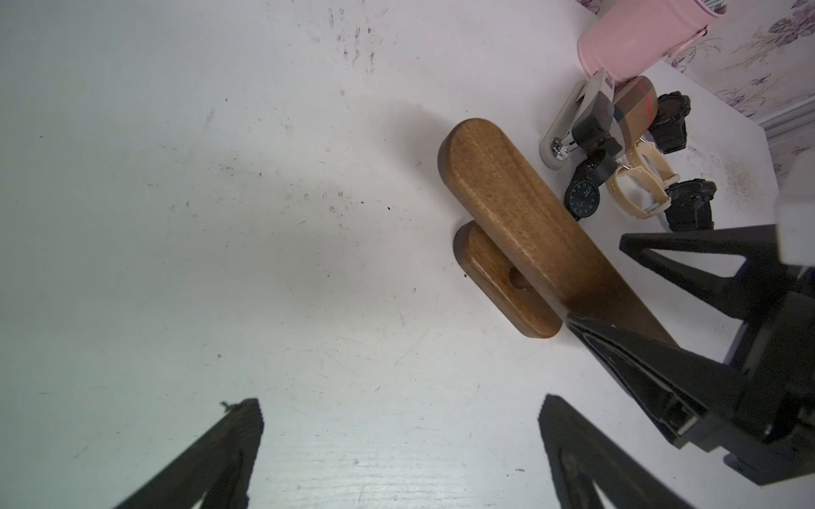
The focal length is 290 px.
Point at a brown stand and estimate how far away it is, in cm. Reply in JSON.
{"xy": [527, 236], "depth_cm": 19.2}
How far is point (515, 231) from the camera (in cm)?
18.9
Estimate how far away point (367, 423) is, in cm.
21.1
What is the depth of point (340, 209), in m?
0.236
